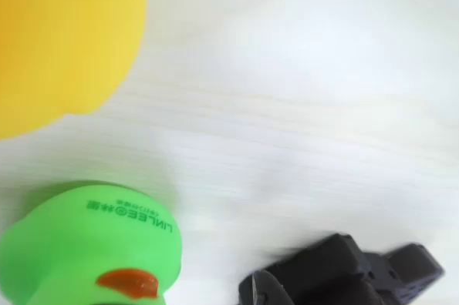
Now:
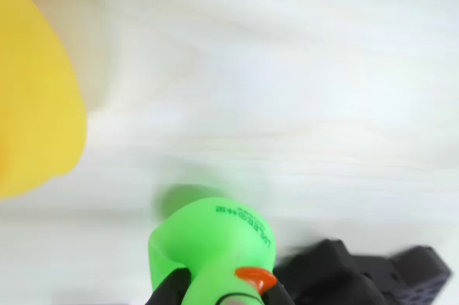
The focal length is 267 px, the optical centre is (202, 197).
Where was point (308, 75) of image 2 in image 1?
[362, 48]
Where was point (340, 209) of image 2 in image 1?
[352, 201]
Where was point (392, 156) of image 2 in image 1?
[412, 153]
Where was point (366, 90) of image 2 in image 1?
[409, 78]
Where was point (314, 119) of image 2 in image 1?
[355, 99]
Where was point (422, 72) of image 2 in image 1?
out of view
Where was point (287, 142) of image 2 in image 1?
[323, 119]
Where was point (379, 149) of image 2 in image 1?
[403, 143]
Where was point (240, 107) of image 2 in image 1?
[287, 69]
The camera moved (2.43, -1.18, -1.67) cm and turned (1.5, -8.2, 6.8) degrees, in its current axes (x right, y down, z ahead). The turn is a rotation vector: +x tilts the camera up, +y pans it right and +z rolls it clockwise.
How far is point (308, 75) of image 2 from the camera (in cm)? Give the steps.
In image 1: (362, 48)
Lens distortion: small
With the camera's turn undone = (362, 48) rotated by (-1.5, 8.2, -6.8) degrees = (395, 21)
Disparity in x = 395 - 308 = 87 px
Pixels from centre = 395 - 202 = 193 px
Depth = (focal length * move right - pixels from centre * move ahead) / disparity = (267 * 2.43 - 193 * (-1.67)) / 87 = (648.81 - (-322.31)) / 87 = 971.12 / 87 = 11.2 cm
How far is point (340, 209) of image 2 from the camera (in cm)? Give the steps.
In image 1: (352, 201)
Lens distortion: small
With the camera's turn undone = (352, 201) rotated by (-1.5, 8.2, -6.8) degrees = (407, 187)
Disparity in x = 407 - 340 = 67 px
Pixels from centre = 407 - 202 = 205 px
Depth = (focal length * move right - pixels from centre * move ahead) / disparity = (267 * 2.43 - 205 * (-1.67)) / 67 = (648.81 - (-342.35)) / 67 = 991.16 / 67 = 14.8 cm
